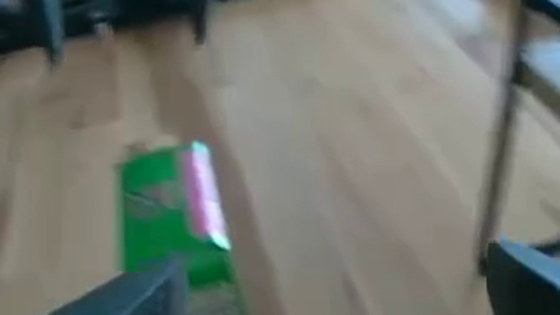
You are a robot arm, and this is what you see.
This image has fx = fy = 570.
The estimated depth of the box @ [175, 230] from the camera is 22.2 cm.
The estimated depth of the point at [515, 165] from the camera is 39.9 cm.
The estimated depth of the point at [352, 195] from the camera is 39.8 cm.
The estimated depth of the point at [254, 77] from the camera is 53.0 cm.
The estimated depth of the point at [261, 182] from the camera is 42.0 cm.
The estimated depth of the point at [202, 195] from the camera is 23.4 cm.
